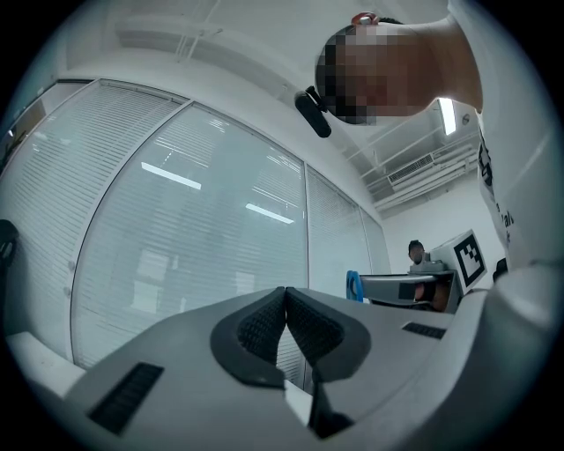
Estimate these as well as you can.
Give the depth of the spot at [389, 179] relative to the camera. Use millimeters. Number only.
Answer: 1777
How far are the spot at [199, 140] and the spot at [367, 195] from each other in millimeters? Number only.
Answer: 2458
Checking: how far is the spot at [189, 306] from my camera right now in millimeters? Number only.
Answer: 366
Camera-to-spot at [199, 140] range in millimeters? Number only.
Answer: 586
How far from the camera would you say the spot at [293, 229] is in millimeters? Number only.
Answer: 776
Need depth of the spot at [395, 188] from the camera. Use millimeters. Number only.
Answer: 1828
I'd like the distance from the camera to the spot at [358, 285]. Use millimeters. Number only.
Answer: 159
